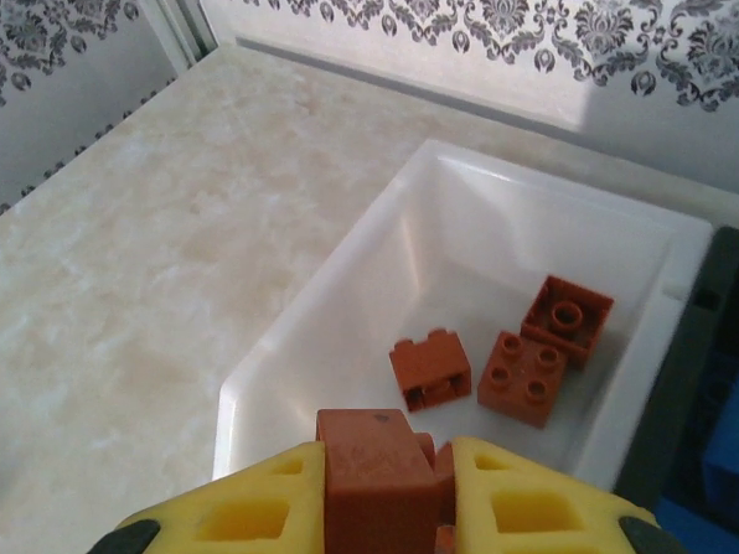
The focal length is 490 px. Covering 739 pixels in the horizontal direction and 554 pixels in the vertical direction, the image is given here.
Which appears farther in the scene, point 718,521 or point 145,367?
point 145,367

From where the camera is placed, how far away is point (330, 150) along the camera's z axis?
0.354 m

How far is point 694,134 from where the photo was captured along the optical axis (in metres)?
0.275

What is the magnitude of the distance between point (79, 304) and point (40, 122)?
8.98 inches

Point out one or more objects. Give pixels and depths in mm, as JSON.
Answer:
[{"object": "orange-brown lego", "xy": [376, 471], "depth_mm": 79}, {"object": "black container", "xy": [725, 304], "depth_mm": 156}]

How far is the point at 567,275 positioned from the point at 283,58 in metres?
0.353

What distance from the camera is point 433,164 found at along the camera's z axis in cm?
21.7

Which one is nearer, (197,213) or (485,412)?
(485,412)

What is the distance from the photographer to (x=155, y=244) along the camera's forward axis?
33.1 cm

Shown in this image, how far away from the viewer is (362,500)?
0.075m

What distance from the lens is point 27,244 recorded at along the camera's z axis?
354 millimetres

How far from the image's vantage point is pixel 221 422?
17.5cm

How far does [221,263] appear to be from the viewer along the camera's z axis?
1.018 feet

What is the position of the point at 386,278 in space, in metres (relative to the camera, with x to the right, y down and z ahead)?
(0.008, 0.001, 0.223)

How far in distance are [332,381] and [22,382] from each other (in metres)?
0.199

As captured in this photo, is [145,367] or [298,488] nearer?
[298,488]

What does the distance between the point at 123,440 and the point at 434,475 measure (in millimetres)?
230

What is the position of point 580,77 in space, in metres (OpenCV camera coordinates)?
(0.129, -0.121, 0.294)
